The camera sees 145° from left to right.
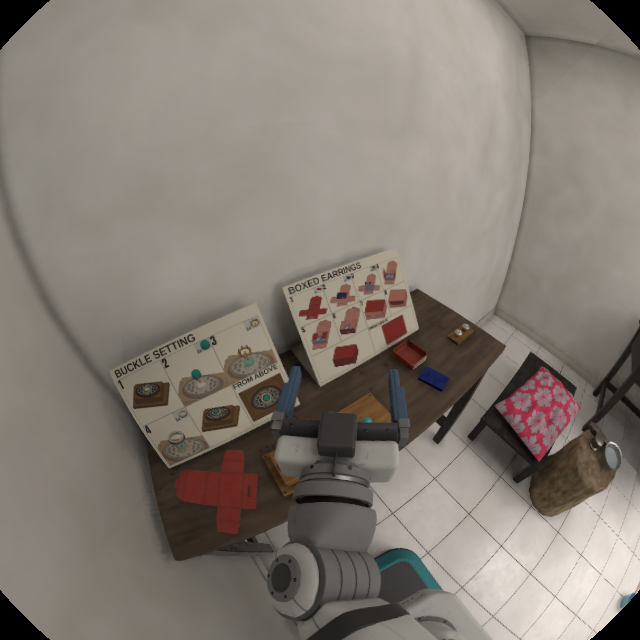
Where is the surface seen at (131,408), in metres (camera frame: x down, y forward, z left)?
(0.218, 0.474, 0.465)

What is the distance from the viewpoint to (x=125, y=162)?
33.2cm

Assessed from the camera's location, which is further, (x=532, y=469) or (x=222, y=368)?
(x=532, y=469)

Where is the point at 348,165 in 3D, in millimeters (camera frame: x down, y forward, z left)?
(-429, 608, -79)

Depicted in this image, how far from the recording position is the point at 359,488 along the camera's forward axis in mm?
166

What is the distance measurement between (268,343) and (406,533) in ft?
3.82

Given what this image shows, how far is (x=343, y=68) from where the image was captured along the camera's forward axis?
16.78 inches

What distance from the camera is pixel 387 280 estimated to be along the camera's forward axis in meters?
0.79

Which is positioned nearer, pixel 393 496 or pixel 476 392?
pixel 393 496

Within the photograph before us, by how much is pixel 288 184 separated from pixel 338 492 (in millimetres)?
620

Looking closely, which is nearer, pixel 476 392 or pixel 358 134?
pixel 358 134

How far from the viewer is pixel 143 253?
1.495 ft

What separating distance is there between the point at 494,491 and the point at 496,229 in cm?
159.7

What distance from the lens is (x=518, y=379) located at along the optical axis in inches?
48.07

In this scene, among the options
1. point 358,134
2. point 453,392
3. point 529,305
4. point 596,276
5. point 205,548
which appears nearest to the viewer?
point 205,548

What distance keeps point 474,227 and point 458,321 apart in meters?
0.63

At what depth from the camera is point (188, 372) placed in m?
0.54

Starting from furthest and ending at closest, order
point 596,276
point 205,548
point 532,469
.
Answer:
point 596,276 > point 532,469 > point 205,548

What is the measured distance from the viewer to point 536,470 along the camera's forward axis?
78.1 centimetres

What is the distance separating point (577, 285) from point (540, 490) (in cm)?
150.5

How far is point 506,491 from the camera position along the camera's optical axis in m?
0.91

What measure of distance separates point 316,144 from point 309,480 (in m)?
0.68

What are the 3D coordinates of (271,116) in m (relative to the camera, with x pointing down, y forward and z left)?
(-0.466, 0.439, 0.111)
